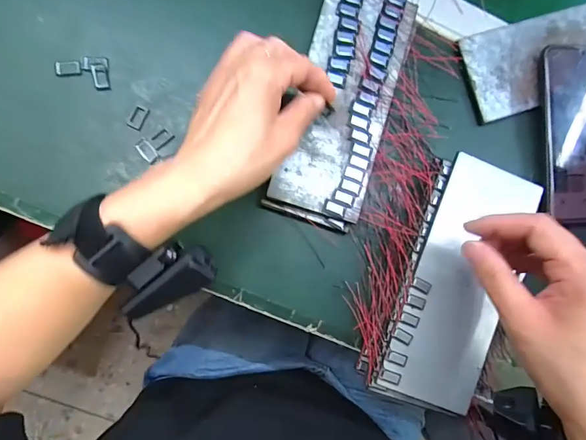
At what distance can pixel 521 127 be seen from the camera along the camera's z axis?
1.207 ft

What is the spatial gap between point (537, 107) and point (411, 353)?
10.33 inches

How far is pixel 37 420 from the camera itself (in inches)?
37.60

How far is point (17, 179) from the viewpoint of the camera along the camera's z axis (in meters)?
0.319

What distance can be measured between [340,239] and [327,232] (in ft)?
0.042

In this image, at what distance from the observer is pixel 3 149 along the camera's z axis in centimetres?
31.9

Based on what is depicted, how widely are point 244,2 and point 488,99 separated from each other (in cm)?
24.4

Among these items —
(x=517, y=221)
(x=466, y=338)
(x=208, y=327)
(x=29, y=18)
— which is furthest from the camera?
(x=208, y=327)

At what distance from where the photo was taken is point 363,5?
0.347 m

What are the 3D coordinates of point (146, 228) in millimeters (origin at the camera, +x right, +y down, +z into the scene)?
(-88, 6, 233)

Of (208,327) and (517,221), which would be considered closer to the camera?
(517,221)

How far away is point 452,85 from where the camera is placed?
365mm

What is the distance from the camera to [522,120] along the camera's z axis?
0.368 meters

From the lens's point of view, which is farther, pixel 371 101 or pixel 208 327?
pixel 208 327

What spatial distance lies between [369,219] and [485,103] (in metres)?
0.157

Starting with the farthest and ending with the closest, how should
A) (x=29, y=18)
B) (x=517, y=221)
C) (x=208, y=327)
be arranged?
(x=208, y=327) > (x=29, y=18) > (x=517, y=221)

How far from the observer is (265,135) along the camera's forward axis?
0.251 metres

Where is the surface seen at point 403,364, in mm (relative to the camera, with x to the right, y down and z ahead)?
(89, 115, 294)

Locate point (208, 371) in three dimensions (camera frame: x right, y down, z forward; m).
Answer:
(-0.099, 0.179, 0.440)

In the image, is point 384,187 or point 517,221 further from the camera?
point 384,187

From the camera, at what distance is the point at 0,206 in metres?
0.319

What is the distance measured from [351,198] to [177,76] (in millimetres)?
187

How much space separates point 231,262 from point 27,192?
174mm
